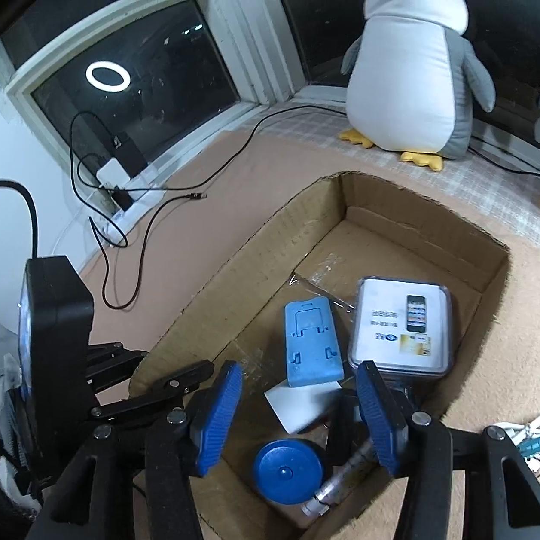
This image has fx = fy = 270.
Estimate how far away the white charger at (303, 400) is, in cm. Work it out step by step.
Physical span ≈ 4.6 cm
Endpoints: (276, 416), (337, 382)
Span in the image = √((337 − 276)² + (416 − 382)²) = 70 px
Depth = focal length × physical span / span in the image = 270 × 4.6 / 70 = 17.7 cm
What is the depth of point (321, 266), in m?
0.24
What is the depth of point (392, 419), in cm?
7.4
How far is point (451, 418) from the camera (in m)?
0.16
